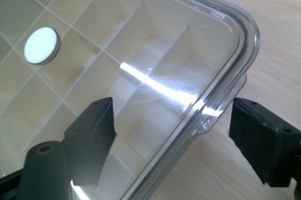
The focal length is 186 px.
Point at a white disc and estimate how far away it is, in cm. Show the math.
Position in the image: (40, 45)
Edge pixels: (33, 63), (51, 28)
Apparent span = √((51 − 33)² + (63 − 28)²) = 39 px
Actual span ≈ 3.5 cm
Depth = focal length × actual span ÷ apparent span = 186 × 3.5 ÷ 39 = 16.7 cm
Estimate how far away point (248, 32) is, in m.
0.11
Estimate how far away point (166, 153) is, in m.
0.11
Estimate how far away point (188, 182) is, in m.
0.17
